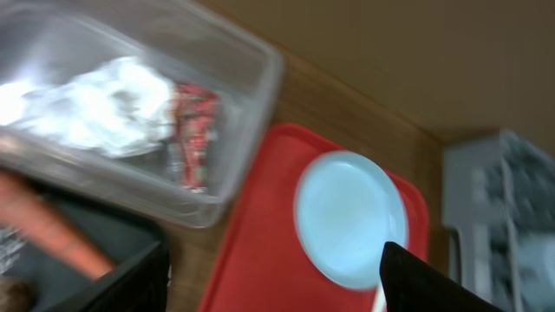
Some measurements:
### Would taping a card over the right half of the image leave the carrot mostly uncovered?
yes

### Which edge of the photo, right or left, is the carrot nearer to?
left

